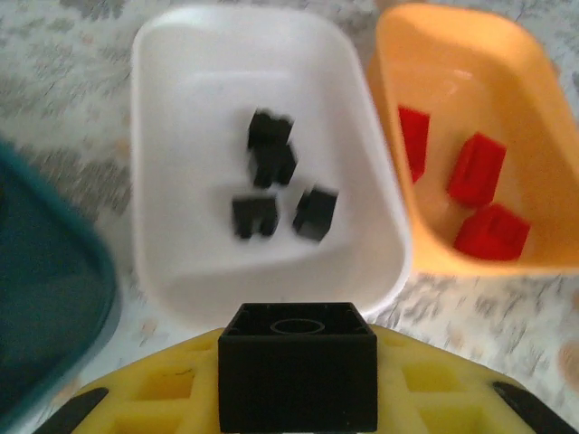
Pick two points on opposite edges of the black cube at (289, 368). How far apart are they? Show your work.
True span ≈ 2.8 cm
Endpoints: (218, 368), (376, 368)
Span in pixels = 376 - 218 = 158 px
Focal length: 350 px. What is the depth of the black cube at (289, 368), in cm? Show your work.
Distance from the camera = focal length · true span / span in pixels = 350 · 2.8 / 158 = 6.2 cm
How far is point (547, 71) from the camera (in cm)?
30.8
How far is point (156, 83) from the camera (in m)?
0.269
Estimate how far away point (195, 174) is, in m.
0.279
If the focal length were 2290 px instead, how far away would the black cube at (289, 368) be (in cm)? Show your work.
Distance from the camera = focal length · true span / span in pixels = 2290 · 2.8 / 158 = 40.6 cm
